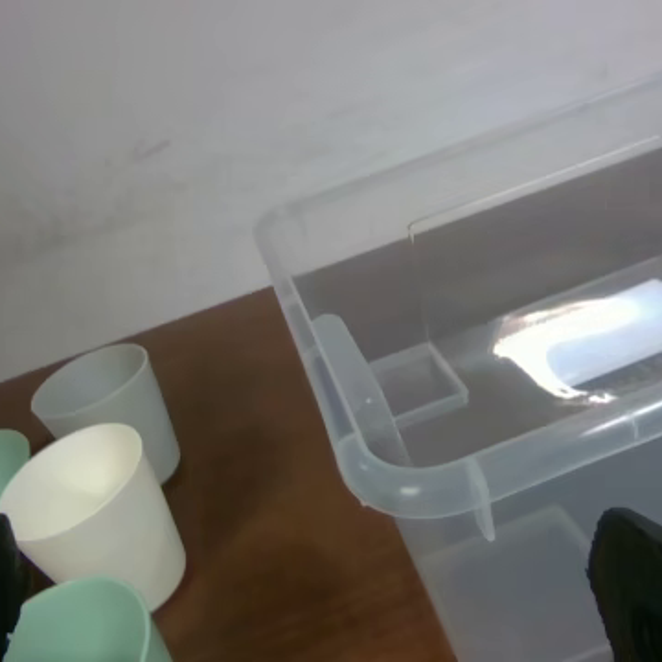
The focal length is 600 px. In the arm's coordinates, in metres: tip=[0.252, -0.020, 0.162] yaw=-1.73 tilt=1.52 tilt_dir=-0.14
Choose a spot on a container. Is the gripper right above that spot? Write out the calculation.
Container: at (591, 302)
Going straight down, the gripper lands: below the image
Gap right in the image ≈ 0.158 m
Gap up in the image ≈ 0.320 m
Image right, in the arm's axes = (cos(yaw), sin(yaw)) = (cos(-1.73), sin(-1.73)) = (-0.159, -0.987)
Image up, in the arm's axes = (-sin(yaw), cos(yaw)) = (0.987, -0.159)
Move = gap right * image right + gap up * image up = 0.158 * (-0.159, -0.987) + 0.320 * (0.987, -0.159) = (0.291, -0.207) m
Goal = tip + move = (0.252, -0.020) + (0.291, -0.207) = (0.543, -0.227) m
Length of the move = sqrt(0.291^2 + (-0.207)^2) = 0.357 m
Lined up (within 0.02 m)? 0.357 >= 0.02, so no
